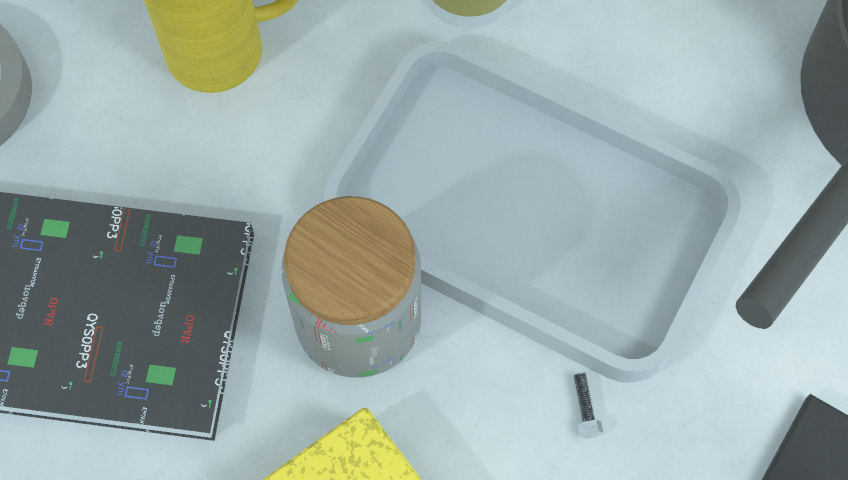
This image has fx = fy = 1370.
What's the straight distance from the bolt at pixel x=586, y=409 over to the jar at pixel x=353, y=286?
6.8 inches.
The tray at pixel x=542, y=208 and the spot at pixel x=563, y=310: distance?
2.7 inches.
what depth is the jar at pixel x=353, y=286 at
28.9 inches.
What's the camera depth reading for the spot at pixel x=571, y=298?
33.3 inches.
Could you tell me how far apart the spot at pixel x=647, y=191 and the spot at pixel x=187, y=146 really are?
11.7 inches.
